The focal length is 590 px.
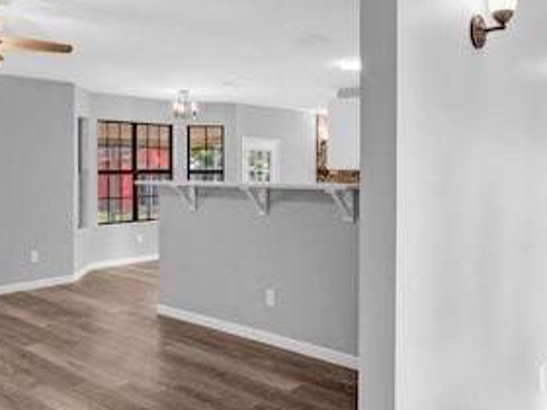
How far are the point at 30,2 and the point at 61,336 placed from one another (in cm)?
269

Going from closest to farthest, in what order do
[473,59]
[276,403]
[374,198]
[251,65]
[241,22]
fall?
[374,198] → [473,59] → [276,403] → [241,22] → [251,65]

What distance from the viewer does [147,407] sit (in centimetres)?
348

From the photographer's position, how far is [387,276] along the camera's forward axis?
181cm

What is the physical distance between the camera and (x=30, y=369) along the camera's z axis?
161 inches

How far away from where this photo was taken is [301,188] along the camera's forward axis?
14.0 ft

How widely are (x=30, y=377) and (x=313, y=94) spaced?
5833mm

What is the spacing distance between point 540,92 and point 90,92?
648 cm

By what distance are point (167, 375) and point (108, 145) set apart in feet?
17.0

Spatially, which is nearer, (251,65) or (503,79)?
(503,79)

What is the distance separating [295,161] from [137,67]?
529 cm

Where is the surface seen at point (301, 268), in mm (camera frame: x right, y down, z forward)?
(207, 469, 4498)

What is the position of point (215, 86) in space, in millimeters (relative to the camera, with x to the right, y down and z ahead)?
(-754, -1540, 7546)

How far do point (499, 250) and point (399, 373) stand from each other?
88 cm

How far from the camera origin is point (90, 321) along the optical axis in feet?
17.8

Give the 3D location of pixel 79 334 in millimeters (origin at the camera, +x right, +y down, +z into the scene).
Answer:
(-1631, 1075, 4955)

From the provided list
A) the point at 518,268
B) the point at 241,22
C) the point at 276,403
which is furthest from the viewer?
the point at 241,22

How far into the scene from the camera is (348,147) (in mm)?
7127

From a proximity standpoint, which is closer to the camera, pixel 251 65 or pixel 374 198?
pixel 374 198

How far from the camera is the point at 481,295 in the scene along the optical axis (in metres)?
2.34

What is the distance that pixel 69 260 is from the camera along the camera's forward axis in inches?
283

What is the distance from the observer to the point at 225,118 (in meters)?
9.64

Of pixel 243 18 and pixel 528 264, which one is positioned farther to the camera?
pixel 243 18
